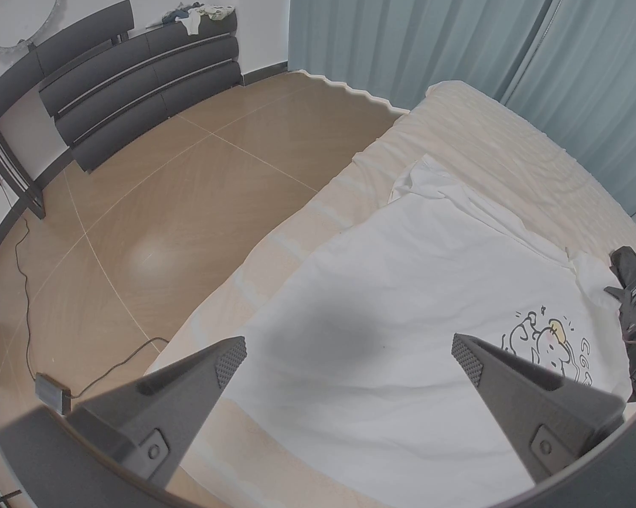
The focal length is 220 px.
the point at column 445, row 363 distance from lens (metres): 0.212
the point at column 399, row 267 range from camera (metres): 0.269
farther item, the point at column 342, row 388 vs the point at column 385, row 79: point at column 385, row 79
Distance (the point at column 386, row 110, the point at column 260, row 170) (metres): 1.040
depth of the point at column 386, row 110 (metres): 1.297
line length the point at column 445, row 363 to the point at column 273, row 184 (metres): 0.861
